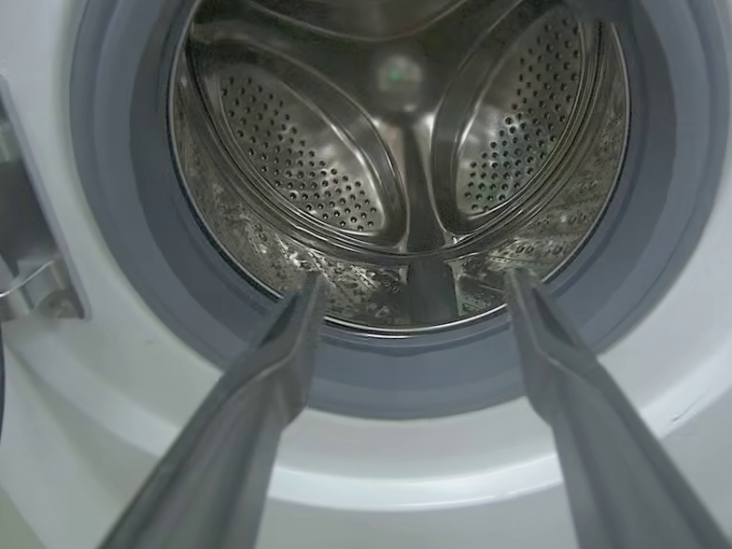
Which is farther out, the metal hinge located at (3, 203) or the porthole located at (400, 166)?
porthole
